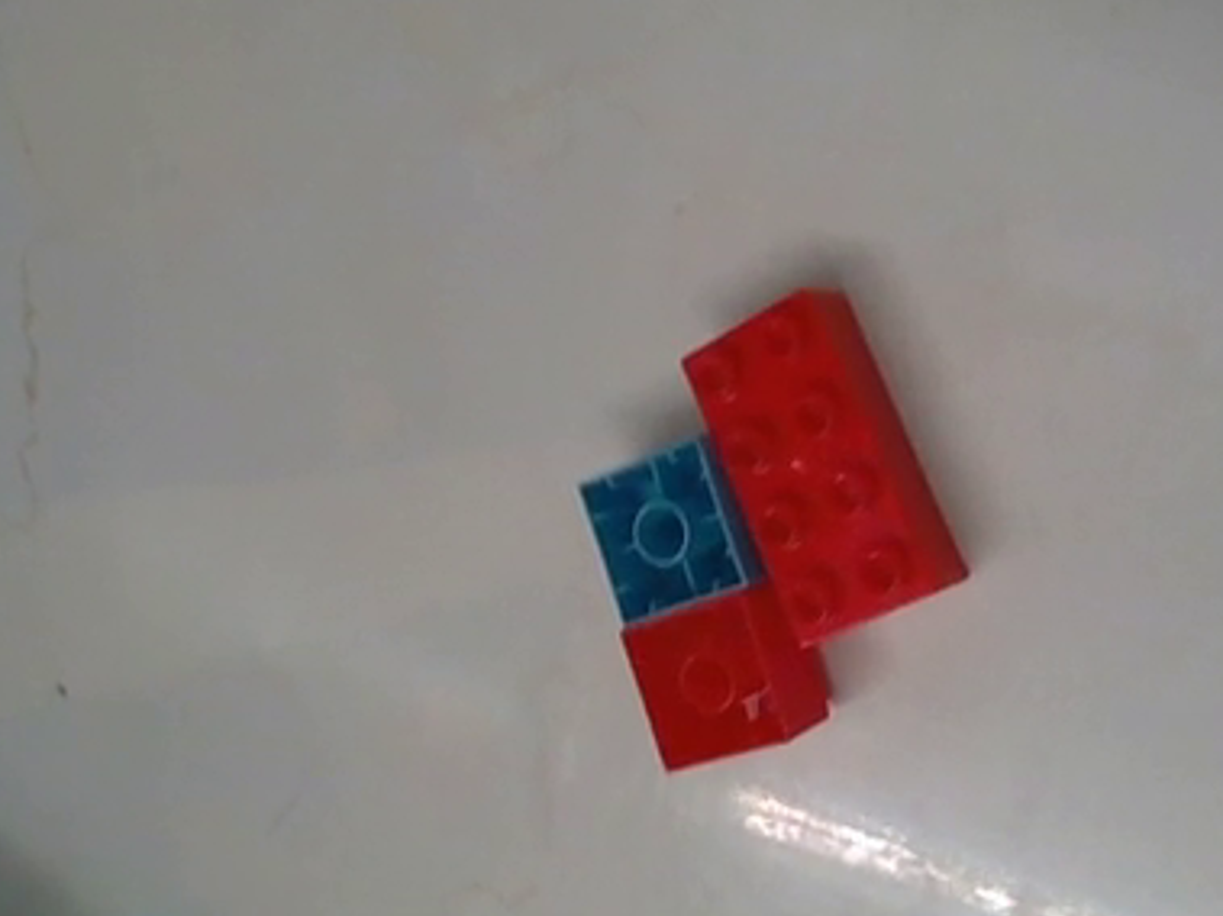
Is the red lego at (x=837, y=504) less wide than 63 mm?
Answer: Yes.
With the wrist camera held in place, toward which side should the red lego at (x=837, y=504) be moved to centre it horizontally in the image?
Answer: left
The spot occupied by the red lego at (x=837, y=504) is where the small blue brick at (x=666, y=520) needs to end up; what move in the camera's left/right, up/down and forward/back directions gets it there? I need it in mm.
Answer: right: 34; up: 3; back: 17
